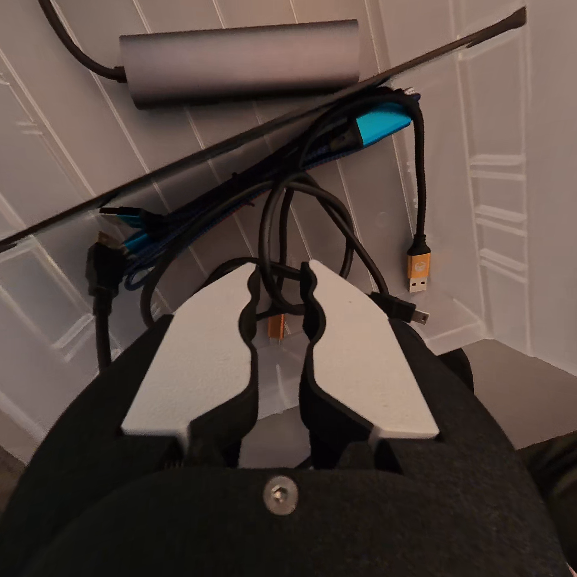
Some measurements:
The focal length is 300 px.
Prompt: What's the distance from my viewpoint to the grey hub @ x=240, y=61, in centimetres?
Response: 13.7 cm, roughly.

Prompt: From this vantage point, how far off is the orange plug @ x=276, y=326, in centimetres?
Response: Somewhere near 21.4 cm.

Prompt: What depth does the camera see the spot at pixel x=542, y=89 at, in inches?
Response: It's roughly 3.8 in from the lens.

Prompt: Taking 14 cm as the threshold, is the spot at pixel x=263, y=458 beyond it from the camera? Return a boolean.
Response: True

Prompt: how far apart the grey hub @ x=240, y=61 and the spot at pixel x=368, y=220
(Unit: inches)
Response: Just about 4.4 in.

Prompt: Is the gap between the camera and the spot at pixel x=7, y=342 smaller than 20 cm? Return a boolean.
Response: True

